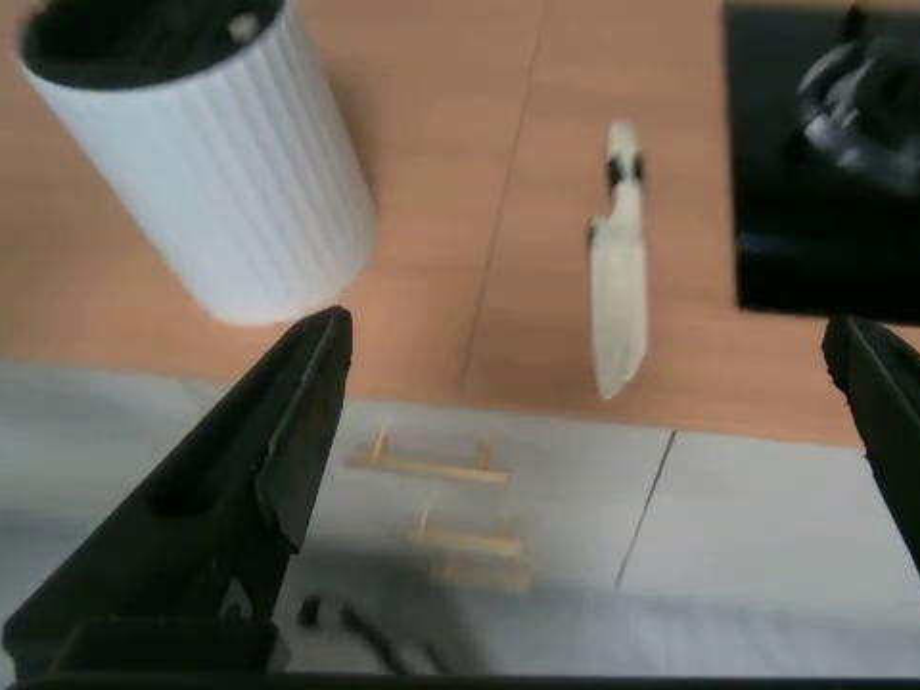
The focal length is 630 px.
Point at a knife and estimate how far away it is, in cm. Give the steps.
Pixel: (620, 288)
Opposite edges: (591, 259), (646, 259)
Apparent span = 646 - 591 = 55 px
True span ≈ 4.3 cm
Depth = focal length * true span / apparent span = 630 * 4.3 / 55 = 49.3 cm
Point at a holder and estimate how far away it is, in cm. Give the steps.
Pixel: (225, 163)
Opposite edges: (122, 201), (316, 54)
Apparent span = sqrt((316 - 122)^2 + (201 - 54)^2) = 243 px
True span ≈ 14.1 cm
Depth = focal length * true span / apparent span = 630 * 14.1 / 243 = 36.6 cm
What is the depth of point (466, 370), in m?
0.45
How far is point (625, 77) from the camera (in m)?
0.61
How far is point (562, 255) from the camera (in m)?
0.50
